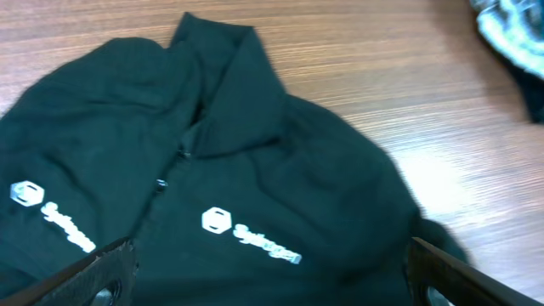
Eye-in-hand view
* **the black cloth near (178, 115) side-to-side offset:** Left 83 millimetres.
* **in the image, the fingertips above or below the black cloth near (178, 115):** Below.
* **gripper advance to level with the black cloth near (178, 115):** 165 millimetres.
